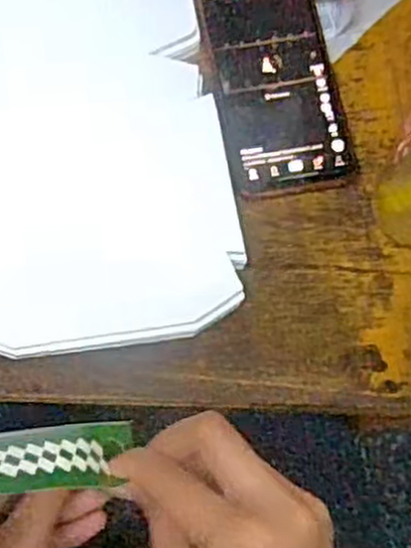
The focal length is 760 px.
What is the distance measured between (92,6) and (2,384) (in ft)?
0.873

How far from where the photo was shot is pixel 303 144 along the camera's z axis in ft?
1.628

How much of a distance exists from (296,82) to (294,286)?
0.450 feet

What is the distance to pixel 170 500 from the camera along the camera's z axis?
314 mm

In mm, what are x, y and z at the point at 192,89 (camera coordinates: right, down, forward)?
(-8, -123, 502)

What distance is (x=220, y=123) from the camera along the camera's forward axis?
0.497 metres

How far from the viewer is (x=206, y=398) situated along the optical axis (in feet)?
1.542

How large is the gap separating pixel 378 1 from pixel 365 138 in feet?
0.334

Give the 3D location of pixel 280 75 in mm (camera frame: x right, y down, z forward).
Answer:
(50, -133, 507)

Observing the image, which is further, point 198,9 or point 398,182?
point 198,9

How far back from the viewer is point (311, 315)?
479 mm

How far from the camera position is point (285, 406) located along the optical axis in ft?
1.542

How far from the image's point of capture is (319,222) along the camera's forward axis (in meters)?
0.493

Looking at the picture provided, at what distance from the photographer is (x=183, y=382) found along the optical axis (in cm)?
47.0

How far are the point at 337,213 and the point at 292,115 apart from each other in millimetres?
70

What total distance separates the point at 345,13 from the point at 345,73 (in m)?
0.043

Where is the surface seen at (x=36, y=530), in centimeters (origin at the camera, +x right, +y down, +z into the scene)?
(-7.1, 10.7, 32.1)

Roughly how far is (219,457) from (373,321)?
0.649ft

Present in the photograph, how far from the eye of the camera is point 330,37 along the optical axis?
52.4cm
